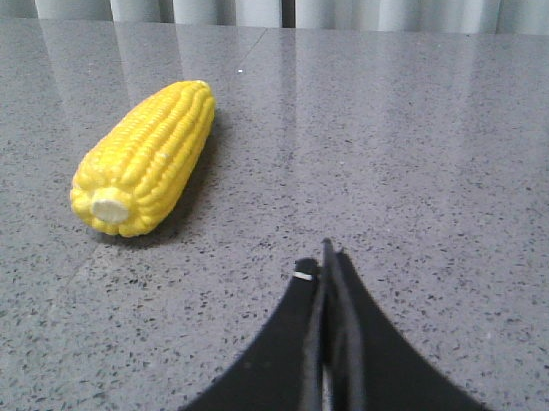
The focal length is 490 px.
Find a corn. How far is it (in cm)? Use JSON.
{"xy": [130, 181], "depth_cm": 23.4}
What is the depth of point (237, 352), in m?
0.19
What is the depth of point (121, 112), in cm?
40.7
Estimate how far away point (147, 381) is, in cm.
18.0
